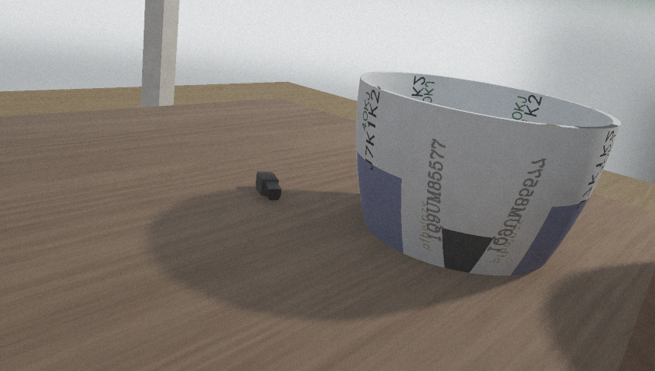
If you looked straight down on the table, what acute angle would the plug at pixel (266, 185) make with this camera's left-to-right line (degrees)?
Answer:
approximately 70 deg
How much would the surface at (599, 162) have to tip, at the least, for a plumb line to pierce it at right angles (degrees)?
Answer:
approximately 85 deg
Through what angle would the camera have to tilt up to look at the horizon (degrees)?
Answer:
approximately 18 deg
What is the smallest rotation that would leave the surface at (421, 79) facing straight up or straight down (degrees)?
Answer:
approximately 88 deg
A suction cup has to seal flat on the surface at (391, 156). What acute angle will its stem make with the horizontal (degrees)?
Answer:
approximately 8 deg
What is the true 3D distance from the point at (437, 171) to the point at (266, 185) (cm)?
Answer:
approximately 11.6 centimetres
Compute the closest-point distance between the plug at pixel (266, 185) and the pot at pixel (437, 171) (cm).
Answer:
approximately 4.5 centimetres
